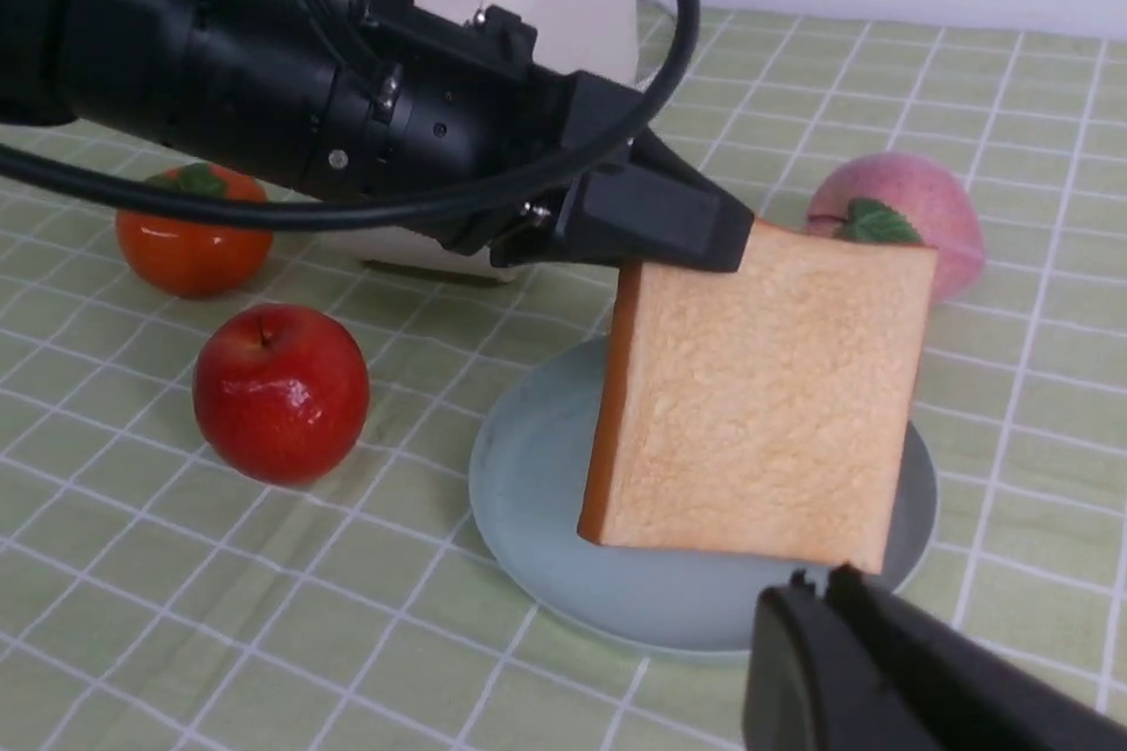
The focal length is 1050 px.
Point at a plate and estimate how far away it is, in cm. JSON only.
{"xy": [667, 600], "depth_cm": 41.3}
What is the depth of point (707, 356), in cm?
33.6
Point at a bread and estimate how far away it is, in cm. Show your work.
Pixel: (764, 356)
Opposite edges: (732, 552), (783, 230)
Span in pixels = sqrt((783 - 732)**2 + (552 - 230)**2) = 326 px
Actual span ~ 10.6 cm
Depth = focal length * actual span / span in pixels = 1050 * 10.6 / 326 = 34.1 cm
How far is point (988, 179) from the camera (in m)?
0.588
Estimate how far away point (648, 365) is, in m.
0.334
